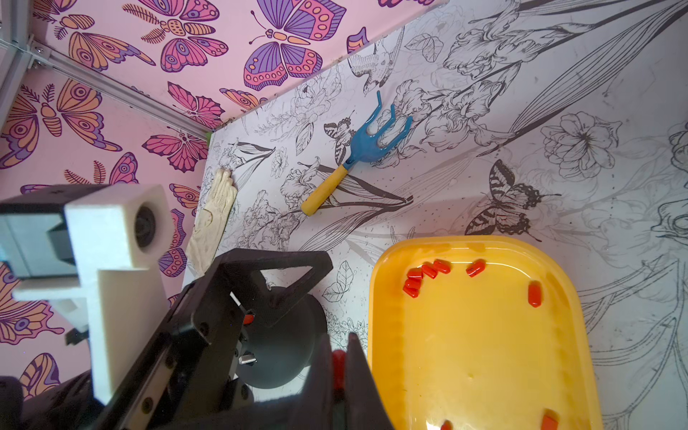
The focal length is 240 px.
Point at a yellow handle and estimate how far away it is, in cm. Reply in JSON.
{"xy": [319, 196], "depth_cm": 40.2}
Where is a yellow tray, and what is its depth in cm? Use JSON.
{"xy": [478, 360], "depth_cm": 24.3}
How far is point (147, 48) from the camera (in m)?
0.525
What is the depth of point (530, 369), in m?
0.219
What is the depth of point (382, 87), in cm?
39.5
